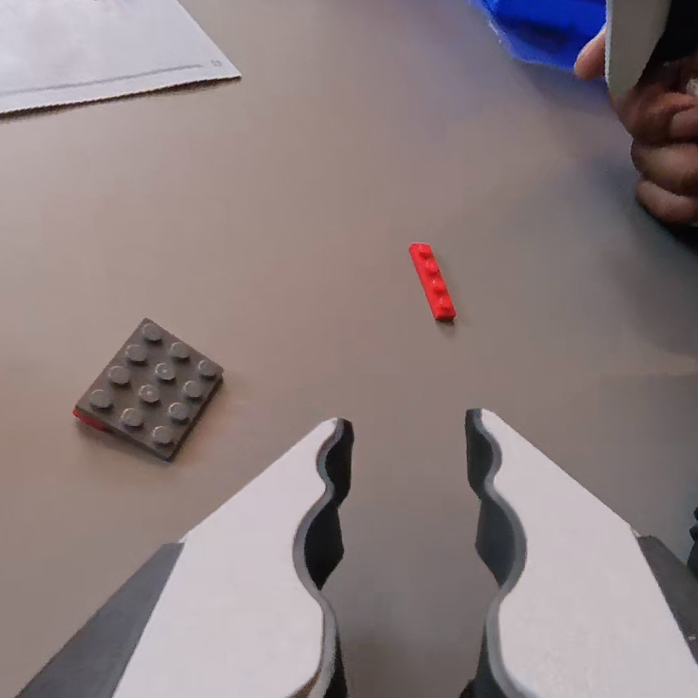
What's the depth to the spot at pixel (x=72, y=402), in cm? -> 15.6
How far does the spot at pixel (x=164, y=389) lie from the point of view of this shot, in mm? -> 161
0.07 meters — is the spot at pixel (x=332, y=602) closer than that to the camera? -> nope
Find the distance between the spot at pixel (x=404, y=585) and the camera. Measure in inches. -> 6.0
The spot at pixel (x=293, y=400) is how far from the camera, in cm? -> 17.8
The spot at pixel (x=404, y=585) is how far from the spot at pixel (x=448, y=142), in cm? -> 20.2
